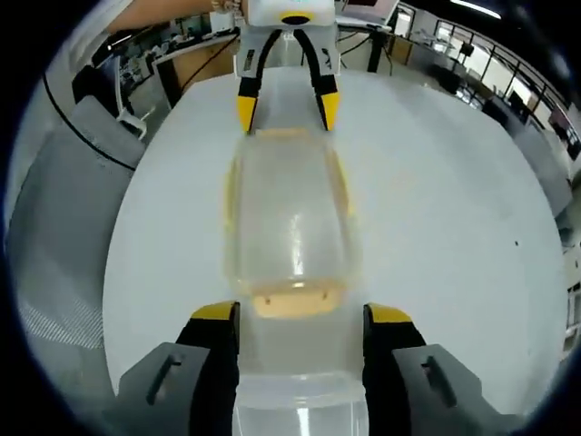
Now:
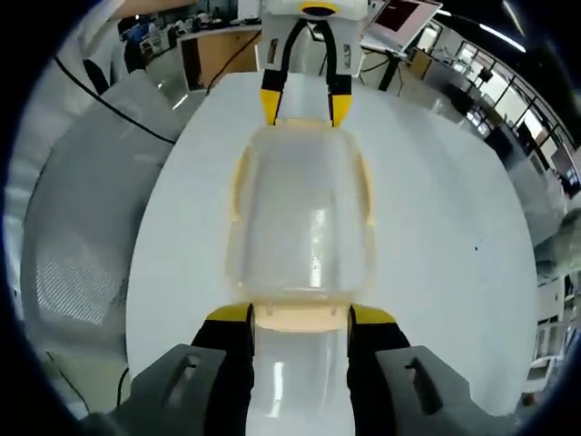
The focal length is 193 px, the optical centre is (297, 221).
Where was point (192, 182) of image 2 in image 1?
[148, 221]
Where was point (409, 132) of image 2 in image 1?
[415, 111]
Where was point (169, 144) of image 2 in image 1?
[128, 176]
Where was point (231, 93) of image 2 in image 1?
[195, 102]
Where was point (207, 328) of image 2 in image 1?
on the gripper
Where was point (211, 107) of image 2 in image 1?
[173, 123]
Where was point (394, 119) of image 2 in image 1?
[394, 99]
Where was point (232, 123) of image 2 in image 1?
[194, 136]
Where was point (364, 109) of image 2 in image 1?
[356, 92]
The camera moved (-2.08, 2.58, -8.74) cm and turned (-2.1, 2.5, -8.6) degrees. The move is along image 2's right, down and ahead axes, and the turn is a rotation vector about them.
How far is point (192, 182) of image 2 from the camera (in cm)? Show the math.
In image 1: (148, 221)
Lens distortion: too large to triangulate
Estimated depth ≈ 25.3 cm
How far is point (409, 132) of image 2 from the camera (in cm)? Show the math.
In image 1: (415, 111)
Lens distortion: too large to triangulate
Estimated depth ≈ 37.7 cm
